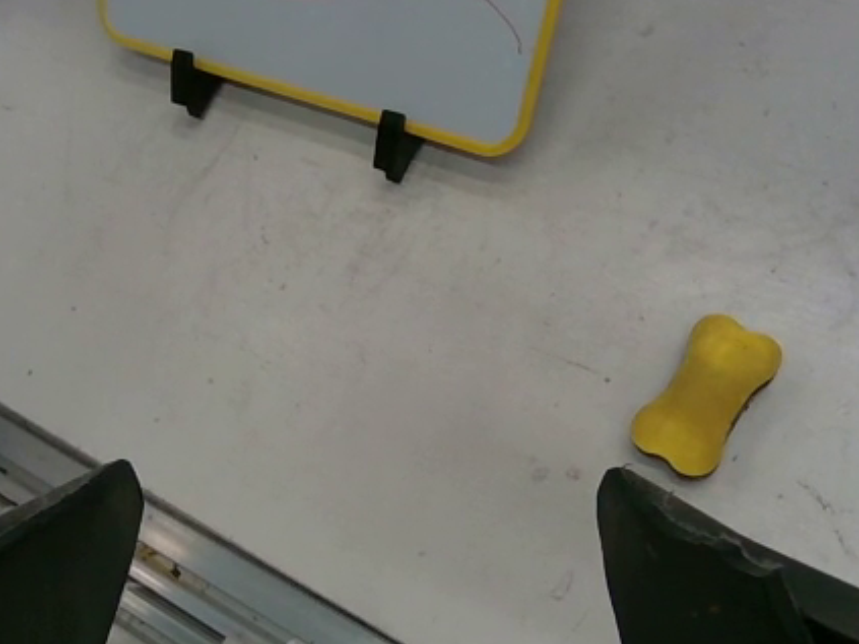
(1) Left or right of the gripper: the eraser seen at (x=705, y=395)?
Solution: right
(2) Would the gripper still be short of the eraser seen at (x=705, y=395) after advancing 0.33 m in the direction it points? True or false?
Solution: false
